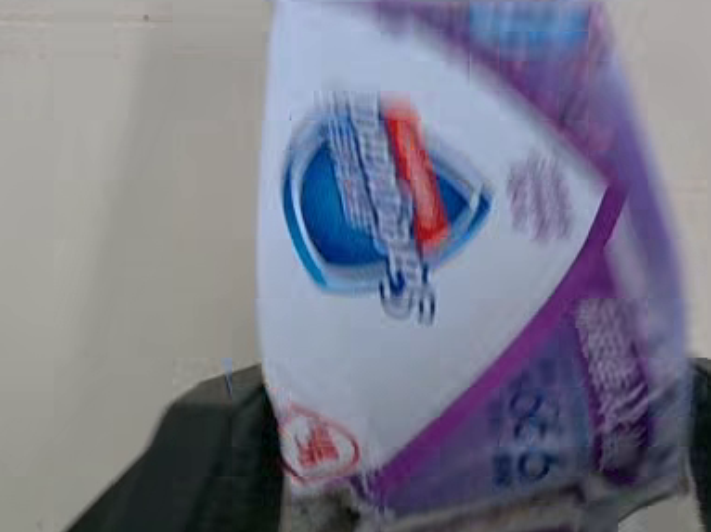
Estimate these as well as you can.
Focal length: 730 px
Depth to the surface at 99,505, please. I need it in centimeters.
Approximately 6.7 centimeters.
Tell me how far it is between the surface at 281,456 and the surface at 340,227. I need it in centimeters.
Approximately 2.8 centimeters.
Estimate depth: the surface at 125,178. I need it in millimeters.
Approximately 139 millimeters.
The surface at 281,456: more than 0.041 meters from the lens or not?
Yes.
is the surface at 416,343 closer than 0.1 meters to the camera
Yes.
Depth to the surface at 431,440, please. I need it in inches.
Approximately 3.1 inches.
